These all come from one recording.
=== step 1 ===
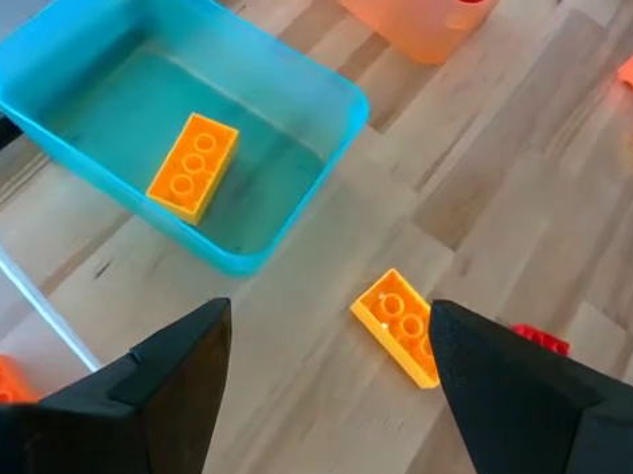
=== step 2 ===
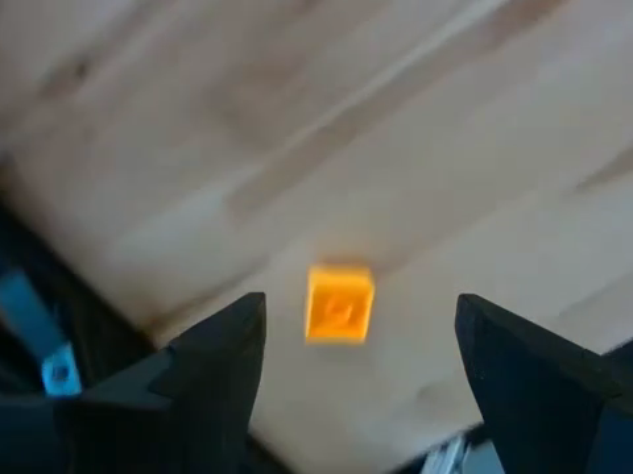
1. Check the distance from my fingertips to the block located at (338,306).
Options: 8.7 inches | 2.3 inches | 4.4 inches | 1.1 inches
4.4 inches
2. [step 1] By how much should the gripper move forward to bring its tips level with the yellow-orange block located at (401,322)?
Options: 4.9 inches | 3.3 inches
4.9 inches
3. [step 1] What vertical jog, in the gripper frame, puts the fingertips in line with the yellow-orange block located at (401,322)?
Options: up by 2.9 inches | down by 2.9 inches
down by 2.9 inches
